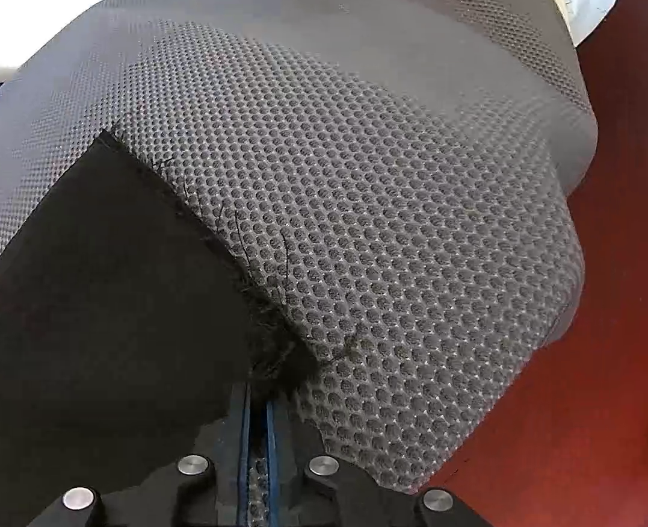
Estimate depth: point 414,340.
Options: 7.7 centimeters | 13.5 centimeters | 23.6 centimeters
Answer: 13.5 centimeters
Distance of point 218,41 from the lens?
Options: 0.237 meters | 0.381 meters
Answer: 0.237 meters
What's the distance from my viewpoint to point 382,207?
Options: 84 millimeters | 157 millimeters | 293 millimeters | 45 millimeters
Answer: 157 millimeters
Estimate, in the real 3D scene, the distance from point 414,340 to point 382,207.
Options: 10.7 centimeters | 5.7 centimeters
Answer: 5.7 centimeters
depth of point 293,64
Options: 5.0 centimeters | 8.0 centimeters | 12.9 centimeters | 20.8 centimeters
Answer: 20.8 centimeters
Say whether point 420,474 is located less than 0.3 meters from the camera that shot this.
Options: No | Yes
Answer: Yes
